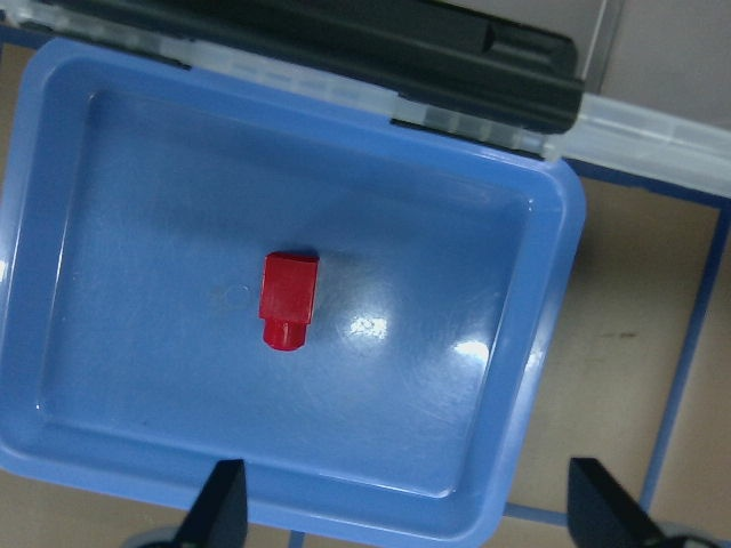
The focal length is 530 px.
What lateral offset do the fingertips have to make up to be aligned with the blue tray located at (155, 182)?
left 14.4 centimeters

From the tips of the fingers, how far forward along the approach axis is the blue tray?
17.8 centimeters

